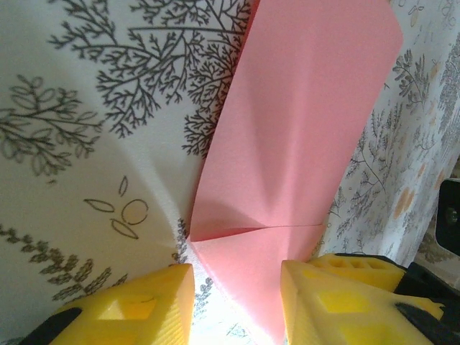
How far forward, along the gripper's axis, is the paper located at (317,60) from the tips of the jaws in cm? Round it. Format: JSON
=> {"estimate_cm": 4}
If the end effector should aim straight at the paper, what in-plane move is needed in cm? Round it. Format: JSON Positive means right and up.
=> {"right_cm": 3, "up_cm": 6}
